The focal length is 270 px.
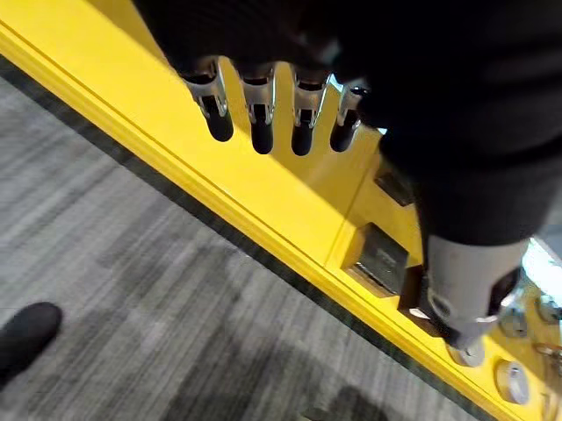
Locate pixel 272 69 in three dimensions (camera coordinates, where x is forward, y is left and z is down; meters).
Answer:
(0.093, 0.005, -0.053)

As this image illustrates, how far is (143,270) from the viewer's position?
0.535m

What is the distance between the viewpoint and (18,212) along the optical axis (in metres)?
0.483

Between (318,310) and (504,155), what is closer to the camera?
(504,155)

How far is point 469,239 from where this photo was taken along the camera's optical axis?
6.5 centimetres

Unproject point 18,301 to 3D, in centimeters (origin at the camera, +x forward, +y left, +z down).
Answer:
(44.3, 43.4, 12.1)

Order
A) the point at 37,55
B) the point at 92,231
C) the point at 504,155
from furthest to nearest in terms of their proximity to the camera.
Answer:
1. the point at 92,231
2. the point at 37,55
3. the point at 504,155

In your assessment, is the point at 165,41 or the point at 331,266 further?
the point at 331,266

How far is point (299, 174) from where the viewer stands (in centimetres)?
49.6

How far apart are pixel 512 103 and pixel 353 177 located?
0.527 metres

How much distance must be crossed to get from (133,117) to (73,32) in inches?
5.92

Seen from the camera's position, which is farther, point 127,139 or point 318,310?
point 318,310

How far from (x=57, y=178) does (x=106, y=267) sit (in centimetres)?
19.7

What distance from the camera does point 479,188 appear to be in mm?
55

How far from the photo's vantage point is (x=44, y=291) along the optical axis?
0.462 meters

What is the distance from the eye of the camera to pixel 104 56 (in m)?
0.402

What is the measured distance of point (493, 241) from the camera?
0.064 metres

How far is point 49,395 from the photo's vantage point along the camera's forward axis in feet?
1.382

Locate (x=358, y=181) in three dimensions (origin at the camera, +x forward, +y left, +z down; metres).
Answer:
(0.562, -0.145, -0.093)

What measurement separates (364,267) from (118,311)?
0.441 m

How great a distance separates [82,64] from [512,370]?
0.997 m

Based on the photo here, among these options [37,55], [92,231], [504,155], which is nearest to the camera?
[504,155]
